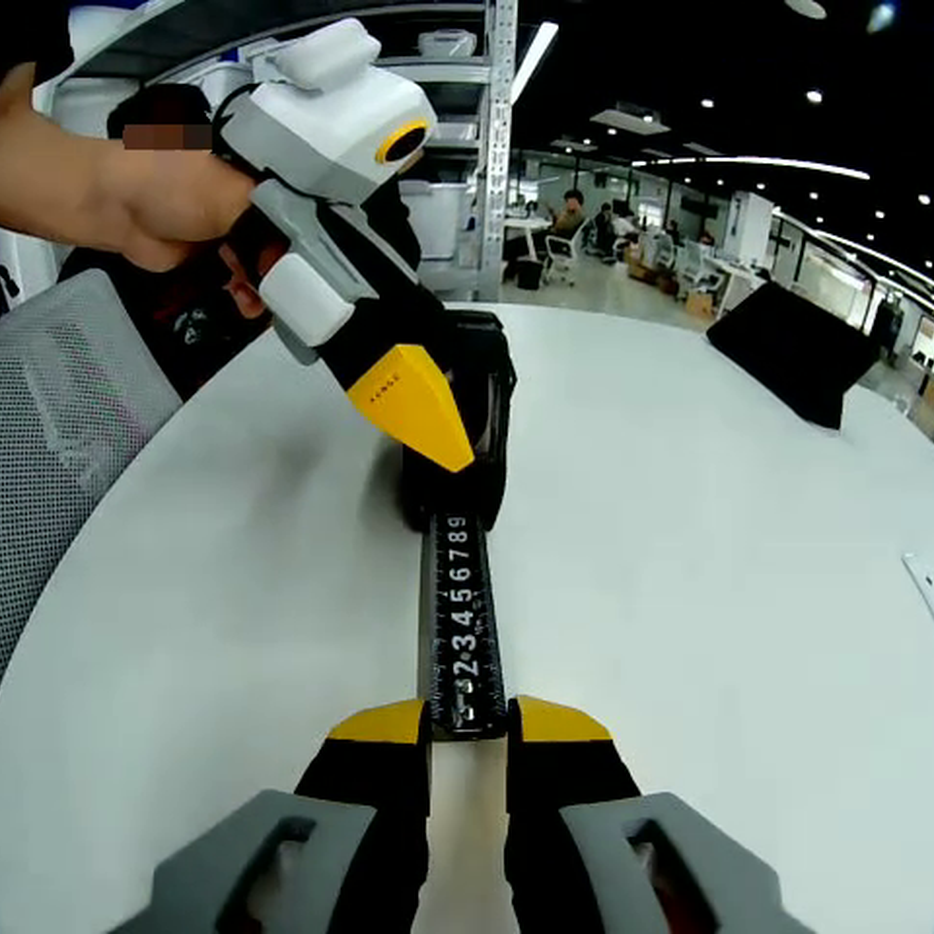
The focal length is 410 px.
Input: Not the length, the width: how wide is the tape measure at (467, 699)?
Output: About 2.1 centimetres.
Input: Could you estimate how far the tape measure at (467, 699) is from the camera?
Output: About 11.1 centimetres.
